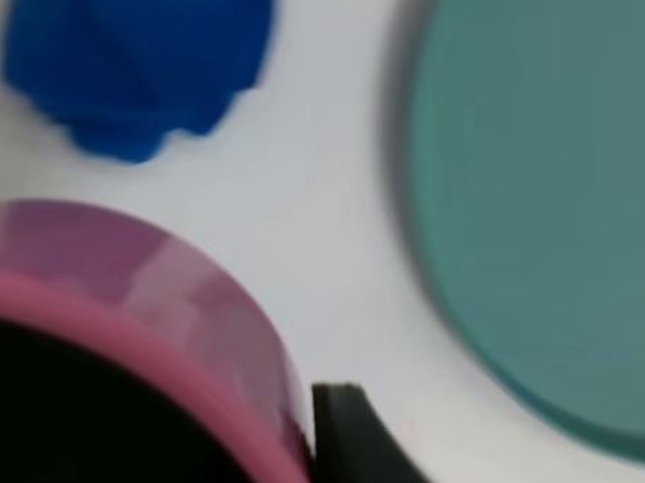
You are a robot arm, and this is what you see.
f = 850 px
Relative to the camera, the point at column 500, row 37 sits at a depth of 0.243m.
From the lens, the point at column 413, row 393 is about 0.249m away.
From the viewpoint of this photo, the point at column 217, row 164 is 0.247m away.
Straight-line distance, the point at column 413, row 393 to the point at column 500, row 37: 0.105m.
